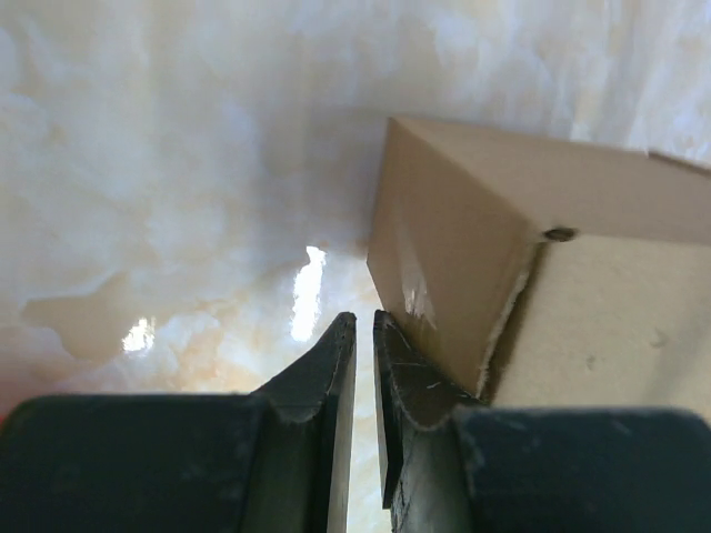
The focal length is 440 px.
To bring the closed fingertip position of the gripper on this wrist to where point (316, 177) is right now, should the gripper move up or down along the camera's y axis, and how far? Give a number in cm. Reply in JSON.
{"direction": "up", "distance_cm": 5.2}

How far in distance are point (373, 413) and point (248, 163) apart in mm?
135

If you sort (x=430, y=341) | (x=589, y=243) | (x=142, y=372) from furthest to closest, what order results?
1. (x=142, y=372)
2. (x=430, y=341)
3. (x=589, y=243)

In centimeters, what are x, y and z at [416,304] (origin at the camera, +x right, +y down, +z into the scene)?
(1.6, 1.1, 12.5)

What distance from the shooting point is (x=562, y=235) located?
2.88 inches

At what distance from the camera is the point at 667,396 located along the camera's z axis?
0.092m

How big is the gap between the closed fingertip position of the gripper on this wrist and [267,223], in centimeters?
5.0

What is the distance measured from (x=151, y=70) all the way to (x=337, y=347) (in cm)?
9.7

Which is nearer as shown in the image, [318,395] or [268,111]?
[318,395]

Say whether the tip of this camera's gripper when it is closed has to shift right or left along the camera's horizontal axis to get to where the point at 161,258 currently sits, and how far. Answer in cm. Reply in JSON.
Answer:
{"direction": "left", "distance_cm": 6.8}

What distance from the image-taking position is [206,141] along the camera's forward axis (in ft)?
0.456

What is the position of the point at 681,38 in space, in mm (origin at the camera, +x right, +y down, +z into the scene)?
(169, -121, 226)

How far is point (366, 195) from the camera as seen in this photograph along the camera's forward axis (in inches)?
6.78

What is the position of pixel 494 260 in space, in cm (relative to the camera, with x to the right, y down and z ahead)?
(2.6, -0.1, 8.4)

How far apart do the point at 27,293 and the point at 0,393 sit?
3.5cm

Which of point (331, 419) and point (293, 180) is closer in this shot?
point (331, 419)

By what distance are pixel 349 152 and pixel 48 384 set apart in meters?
0.130

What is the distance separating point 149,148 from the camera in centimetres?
13.2

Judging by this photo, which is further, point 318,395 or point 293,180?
point 293,180

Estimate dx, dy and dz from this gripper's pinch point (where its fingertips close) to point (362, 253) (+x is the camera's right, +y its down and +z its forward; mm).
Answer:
(0, -25, 32)

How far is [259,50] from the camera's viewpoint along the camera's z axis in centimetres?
13.7

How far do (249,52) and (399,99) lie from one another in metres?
0.058

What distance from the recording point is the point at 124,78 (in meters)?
0.123

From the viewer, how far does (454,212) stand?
10.4cm

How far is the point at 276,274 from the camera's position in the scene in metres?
0.166

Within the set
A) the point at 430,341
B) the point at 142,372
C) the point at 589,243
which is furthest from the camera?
the point at 142,372

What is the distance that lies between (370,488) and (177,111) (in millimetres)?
206
